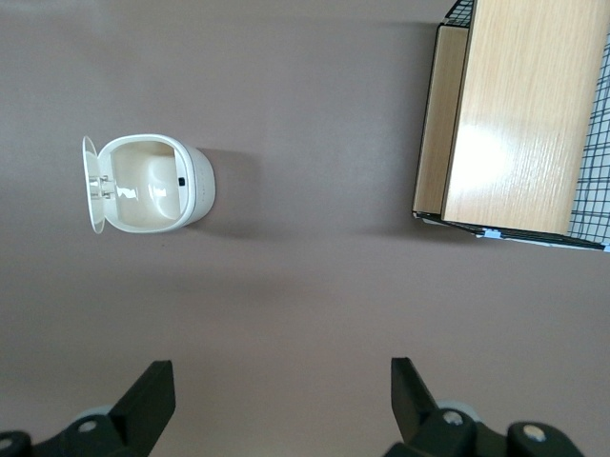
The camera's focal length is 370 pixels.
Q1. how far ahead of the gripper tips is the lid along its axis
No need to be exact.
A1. 32 centimetres.

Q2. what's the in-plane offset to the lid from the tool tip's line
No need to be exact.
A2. Left 26 centimetres, up 8 centimetres.

